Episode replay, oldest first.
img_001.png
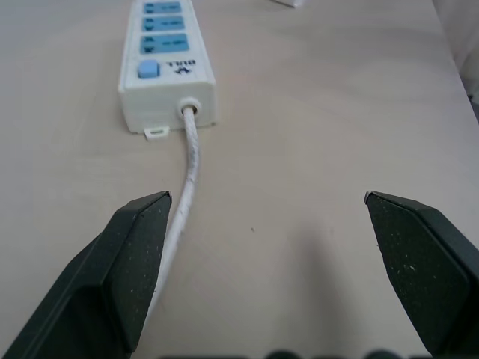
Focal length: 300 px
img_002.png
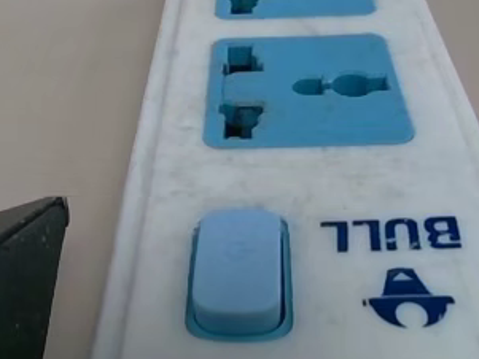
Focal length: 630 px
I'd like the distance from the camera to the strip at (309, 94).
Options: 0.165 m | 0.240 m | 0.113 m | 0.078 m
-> 0.113 m
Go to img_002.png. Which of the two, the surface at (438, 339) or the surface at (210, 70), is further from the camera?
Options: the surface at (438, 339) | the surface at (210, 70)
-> the surface at (210, 70)
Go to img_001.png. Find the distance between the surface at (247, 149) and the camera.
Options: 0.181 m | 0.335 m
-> 0.181 m
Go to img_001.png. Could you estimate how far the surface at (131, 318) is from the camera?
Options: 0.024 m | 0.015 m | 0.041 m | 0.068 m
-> 0.068 m
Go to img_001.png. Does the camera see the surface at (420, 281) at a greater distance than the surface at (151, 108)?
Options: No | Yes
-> No
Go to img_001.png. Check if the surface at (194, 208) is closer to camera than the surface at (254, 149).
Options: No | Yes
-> Yes
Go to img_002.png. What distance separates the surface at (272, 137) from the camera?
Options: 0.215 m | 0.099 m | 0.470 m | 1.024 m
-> 0.099 m
